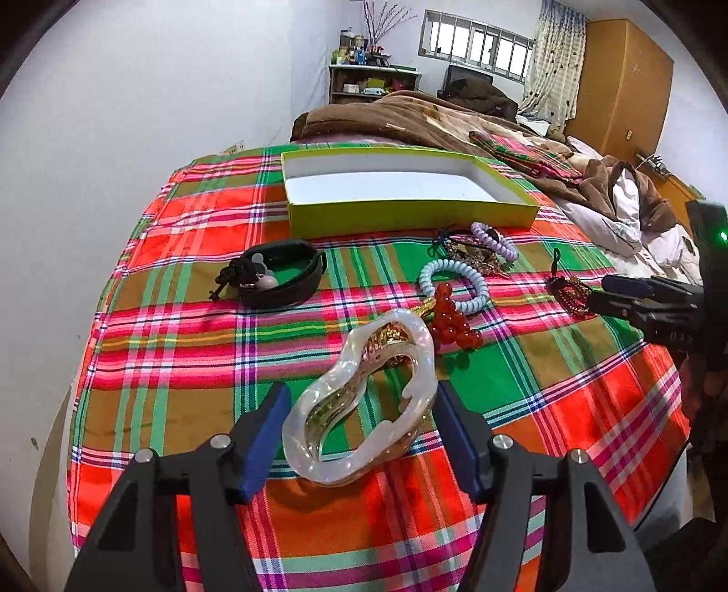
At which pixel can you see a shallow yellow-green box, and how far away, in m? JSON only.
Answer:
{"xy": [410, 214], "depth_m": 0.228}

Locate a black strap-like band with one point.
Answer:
(282, 278)

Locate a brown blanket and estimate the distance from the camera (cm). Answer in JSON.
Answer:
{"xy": [410, 114], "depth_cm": 61.9}

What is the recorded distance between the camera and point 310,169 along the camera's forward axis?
1.008 feet

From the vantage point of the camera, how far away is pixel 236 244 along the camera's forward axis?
21.7cm

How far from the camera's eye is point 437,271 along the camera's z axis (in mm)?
214

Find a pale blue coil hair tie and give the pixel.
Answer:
[455, 285]

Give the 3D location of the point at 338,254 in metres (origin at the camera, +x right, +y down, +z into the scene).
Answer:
(-0.017, -0.046, 0.217)

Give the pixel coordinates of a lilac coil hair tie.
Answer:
[494, 242]

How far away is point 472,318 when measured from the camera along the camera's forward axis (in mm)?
187

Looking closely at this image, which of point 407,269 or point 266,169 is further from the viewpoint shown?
point 266,169

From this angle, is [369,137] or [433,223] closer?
[433,223]

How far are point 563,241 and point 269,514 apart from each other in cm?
39.1

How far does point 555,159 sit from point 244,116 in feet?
4.45

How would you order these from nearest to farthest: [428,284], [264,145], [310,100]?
[428,284], [264,145], [310,100]

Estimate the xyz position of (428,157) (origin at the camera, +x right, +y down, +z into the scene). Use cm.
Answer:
(9.7, -21.8, 33.9)

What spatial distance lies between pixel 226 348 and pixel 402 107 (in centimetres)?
87.2

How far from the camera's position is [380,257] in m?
0.22

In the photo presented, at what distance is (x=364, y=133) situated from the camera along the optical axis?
484mm

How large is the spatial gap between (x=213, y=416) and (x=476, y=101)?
2.53 metres

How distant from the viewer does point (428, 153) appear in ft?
1.10

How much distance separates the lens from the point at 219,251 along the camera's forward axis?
8.23 inches

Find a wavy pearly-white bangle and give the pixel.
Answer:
(364, 401)
